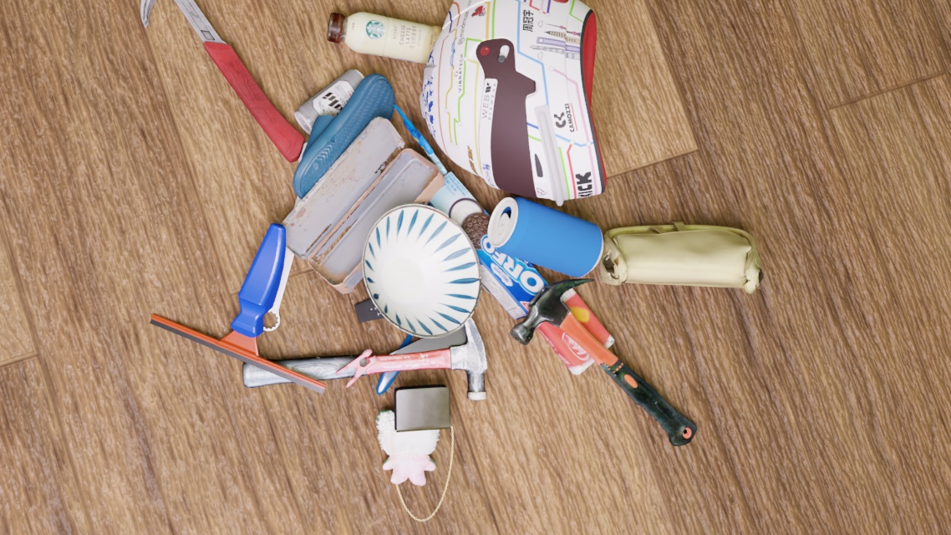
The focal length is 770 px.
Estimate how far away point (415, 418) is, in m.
0.999
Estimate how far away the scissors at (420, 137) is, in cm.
106.5
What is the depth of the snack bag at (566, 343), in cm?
110.6
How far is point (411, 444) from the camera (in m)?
1.018
